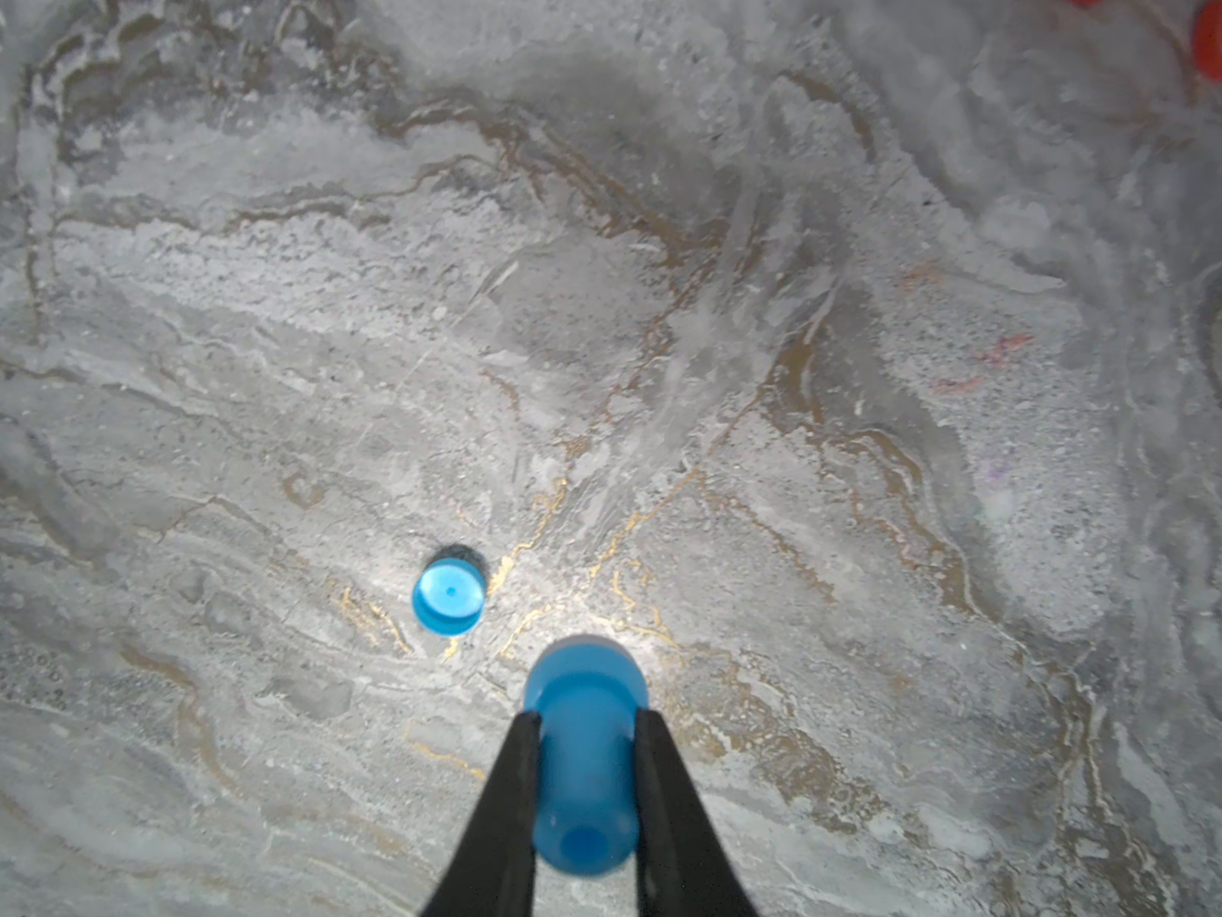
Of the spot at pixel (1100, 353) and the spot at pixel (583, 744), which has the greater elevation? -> the spot at pixel (583, 744)
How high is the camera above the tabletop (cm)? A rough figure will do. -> 18 cm
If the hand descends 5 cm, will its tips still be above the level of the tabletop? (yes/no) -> yes
